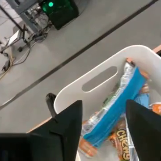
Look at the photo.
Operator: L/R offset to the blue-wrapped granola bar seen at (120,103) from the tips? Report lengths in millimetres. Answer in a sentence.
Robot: The side-to-side move that centers the gripper on the blue-wrapped granola bar seen at (120,103) is 26 millimetres right.
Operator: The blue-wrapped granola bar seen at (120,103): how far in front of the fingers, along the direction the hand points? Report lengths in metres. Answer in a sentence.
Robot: The forward distance from the fingertips along the approach axis to the blue-wrapped granola bar seen at (120,103) is 0.067 metres.
